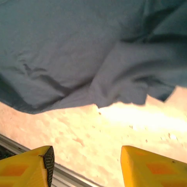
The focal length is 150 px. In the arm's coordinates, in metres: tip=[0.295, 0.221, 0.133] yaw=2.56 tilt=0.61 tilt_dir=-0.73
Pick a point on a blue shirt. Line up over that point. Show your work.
Blue shirt: pixel (58, 58)
Going straight down, the gripper lands at: (143, 93)
Error right in the image ≈ -0.137 m
Error up in the image ≈ 0.033 m
Image right, in the arm's axes = (cos(yaw), sin(yaw)) = (cos(2.56), sin(2.56)) = (-0.836, 0.549)
Image up, in the arm's axes = (-sin(yaw), cos(yaw)) = (-0.549, -0.836)
Move = error right * image right + error up * image up = -0.137 * (-0.836, 0.549) + 0.033 * (-0.549, -0.836) = (0.096, -0.103) m
New position = tip + move = (0.295, 0.221) + (0.096, -0.103) = (0.391, 0.118) m
Distance to move = sqrt(0.096^2 + (-0.103)^2) = 0.141 m
Lined up before moving (within 0.02 m)? 0.141 >= 0.02, so no
